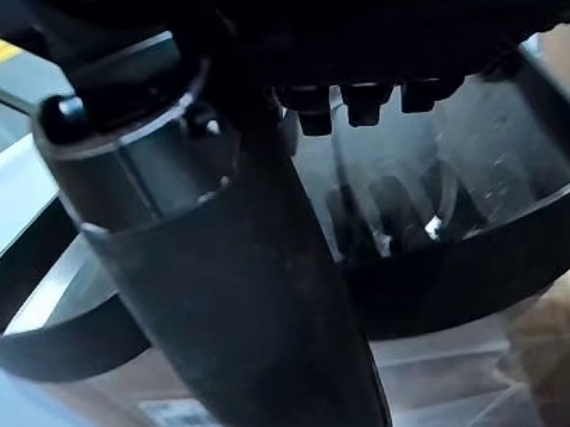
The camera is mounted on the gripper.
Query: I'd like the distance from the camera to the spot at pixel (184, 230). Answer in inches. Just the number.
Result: 2.4
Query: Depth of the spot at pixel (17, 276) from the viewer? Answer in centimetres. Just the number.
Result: 25.6
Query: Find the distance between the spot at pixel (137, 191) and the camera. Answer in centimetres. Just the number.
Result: 5.8
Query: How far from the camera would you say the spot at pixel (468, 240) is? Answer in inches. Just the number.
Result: 4.3
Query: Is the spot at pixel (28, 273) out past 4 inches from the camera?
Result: yes
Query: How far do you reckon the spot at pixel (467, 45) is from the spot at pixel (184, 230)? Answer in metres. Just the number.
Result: 0.048
